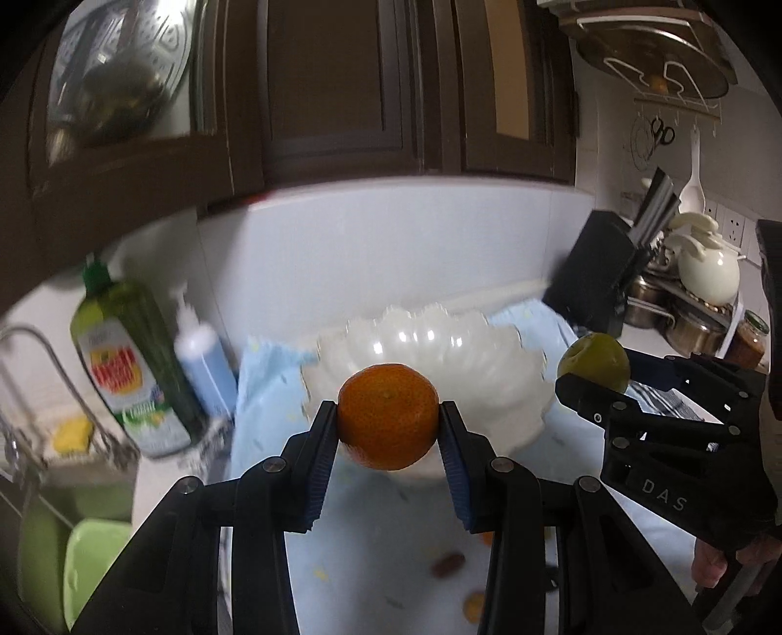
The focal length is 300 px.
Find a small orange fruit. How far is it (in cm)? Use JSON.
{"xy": [386, 409], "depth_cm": 10.6}
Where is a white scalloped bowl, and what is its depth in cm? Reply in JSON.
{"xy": [479, 365], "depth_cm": 39.6}
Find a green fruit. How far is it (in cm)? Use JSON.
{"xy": [596, 358], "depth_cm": 13.6}
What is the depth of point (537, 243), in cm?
51.8
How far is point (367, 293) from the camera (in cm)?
42.9
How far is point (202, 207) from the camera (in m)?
0.29
